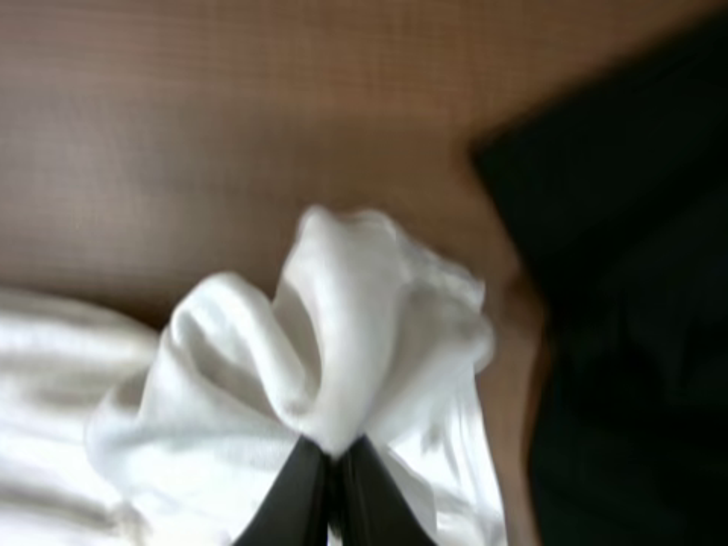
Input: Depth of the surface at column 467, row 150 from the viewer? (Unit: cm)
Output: It's about 25.1 cm away.
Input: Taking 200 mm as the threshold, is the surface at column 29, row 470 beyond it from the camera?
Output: Yes
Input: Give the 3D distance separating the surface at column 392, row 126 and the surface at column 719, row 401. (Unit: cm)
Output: That's roughly 21.0 cm.
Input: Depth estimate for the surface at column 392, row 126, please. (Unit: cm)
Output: Roughly 25.2 cm from the viewpoint.
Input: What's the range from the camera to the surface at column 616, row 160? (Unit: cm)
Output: Approximately 24.0 cm.
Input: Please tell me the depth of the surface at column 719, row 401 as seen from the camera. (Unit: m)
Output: Roughly 0.246 m from the viewpoint.
